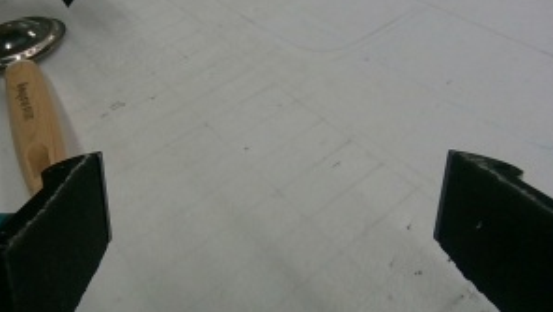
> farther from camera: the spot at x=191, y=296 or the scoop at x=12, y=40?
The scoop at x=12, y=40.
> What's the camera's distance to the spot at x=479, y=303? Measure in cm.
15.6 cm.
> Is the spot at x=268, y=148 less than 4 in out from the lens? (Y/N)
N.
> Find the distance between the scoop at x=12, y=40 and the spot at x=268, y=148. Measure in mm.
202 mm.
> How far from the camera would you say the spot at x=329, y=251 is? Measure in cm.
16.9 cm.
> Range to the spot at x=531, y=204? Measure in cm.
7.5 cm.
